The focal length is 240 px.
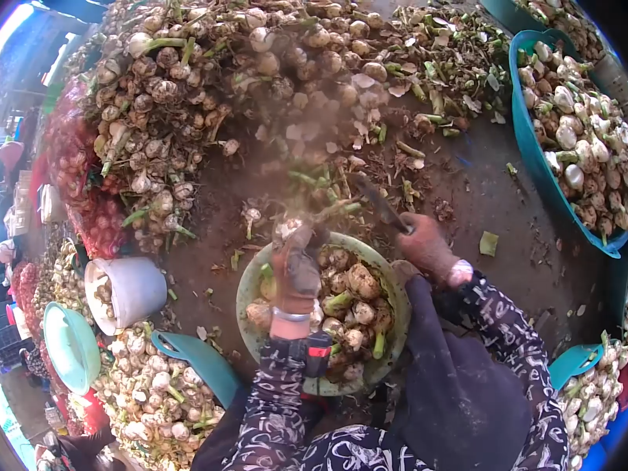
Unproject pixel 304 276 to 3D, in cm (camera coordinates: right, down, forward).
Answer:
(-1.3, 5.6, 33.4)

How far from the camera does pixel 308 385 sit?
0.465m

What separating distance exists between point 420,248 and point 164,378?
0.605 meters

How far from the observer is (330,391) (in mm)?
451

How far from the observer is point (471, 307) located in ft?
0.933

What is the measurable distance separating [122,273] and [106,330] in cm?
21.8

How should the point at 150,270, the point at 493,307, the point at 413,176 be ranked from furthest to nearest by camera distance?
1. the point at 150,270
2. the point at 413,176
3. the point at 493,307

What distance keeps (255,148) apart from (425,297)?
0.520 m

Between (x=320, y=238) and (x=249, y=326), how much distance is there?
11.44 inches

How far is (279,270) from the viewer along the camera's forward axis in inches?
12.40

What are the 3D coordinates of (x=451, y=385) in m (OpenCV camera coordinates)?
(0.116, 0.120, 0.147)

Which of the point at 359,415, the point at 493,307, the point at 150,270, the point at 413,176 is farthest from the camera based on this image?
the point at 150,270

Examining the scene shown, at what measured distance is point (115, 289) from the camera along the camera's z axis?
0.494 m

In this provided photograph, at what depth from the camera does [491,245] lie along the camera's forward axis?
1.452ft

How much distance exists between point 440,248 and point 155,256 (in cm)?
80.9

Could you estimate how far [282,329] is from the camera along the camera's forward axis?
1.091 feet

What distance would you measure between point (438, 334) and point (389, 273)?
0.203 m

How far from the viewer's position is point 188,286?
0.681 meters

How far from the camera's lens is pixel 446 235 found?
0.475m

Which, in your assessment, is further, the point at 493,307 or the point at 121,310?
the point at 121,310

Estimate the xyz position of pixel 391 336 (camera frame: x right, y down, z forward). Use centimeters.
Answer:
(15.7, 19.8, 43.5)

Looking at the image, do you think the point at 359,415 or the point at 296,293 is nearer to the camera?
the point at 296,293

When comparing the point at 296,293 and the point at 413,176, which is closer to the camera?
the point at 296,293
